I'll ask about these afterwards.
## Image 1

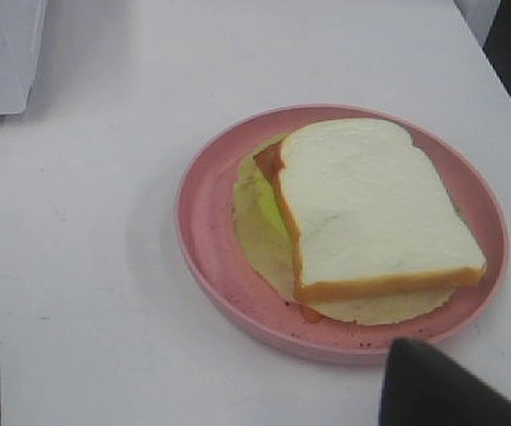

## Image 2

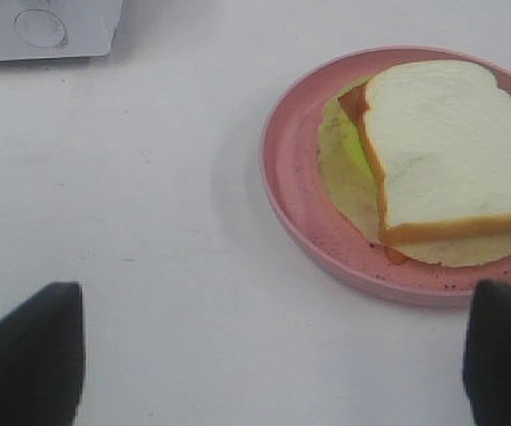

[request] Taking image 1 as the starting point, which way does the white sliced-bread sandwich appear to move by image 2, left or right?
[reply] right
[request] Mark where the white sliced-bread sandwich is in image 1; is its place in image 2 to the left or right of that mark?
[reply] right
